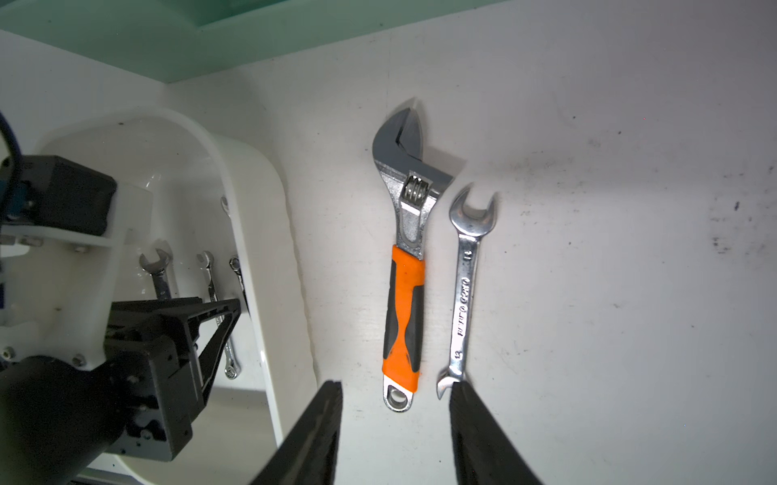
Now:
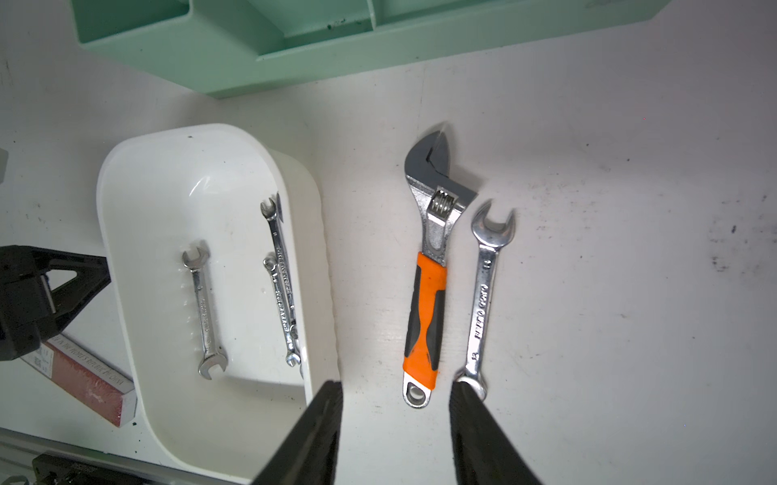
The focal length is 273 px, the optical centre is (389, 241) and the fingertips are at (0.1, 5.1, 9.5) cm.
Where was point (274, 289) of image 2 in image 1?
[242, 291]
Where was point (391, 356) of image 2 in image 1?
[370, 357]
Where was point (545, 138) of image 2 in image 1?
[527, 112]
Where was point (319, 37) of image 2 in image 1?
[267, 1]
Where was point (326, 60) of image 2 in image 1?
[277, 29]
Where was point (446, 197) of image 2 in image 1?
[420, 183]
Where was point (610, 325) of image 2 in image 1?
[603, 316]
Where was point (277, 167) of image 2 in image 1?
[222, 155]
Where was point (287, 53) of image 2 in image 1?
[231, 22]
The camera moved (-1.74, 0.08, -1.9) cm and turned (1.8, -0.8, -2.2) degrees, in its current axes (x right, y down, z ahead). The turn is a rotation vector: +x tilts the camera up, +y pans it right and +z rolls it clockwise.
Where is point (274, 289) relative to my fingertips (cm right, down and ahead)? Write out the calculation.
Same point in image 1: (242, 291)
Lens distortion: small
Without the rotation = (242, 291) rotated by (-1.8, 0.8, 2.2) degrees = (244, 294)
Parallax in x = 244 − 274 = -30 px
Pixels from centre = 244 − 389 = -145 px
Depth = (focal length × move right − pixels from centre × move ahead) / parallax = (273 × (-1.74) − (-145) × (-1.9)) / (-30) = (-475.02 − 275.5) / (-30) = -750.52 / (-30) = 25.0 cm
Right of the camera ≈ -10.6 cm
Down from the camera ≈ 4.2 cm
From the fingertips = (right, down, depth) − fingertips = (-10.6, 4.2, 25.0) − (0.1, 5.1, 9.5) = (-10.7, -0.9, 15.5) cm
Is that point where the fingertips would close? no
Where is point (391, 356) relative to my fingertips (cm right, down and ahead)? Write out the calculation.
Same point in image 1: (370, 357)
Lens distortion: small
Without the rotation = (370, 357) rotated by (-1.8, 0.8, 2.2) degrees = (369, 366)
Parallax in x = 369 − 391 = -22 px
Pixels from centre = 369 − 389 = -20 px
Depth = (focal length × move right − pixels from centre × move ahead) / parallax = (273 × (-1.74) − (-20) × (-1.9)) / (-22) = (-475.02 − 38) / (-22) = -513.02 / (-22) = 23.3 cm
Right of the camera ≈ 0.2 cm
Down from the camera ≈ 9.2 cm
From the fingertips = (right, down, depth) − fingertips = (0.2, 9.2, 23.3) − (0.1, 5.1, 9.5) = (0.1, 4.1, 13.8) cm
Is that point where the fingertips would close? no
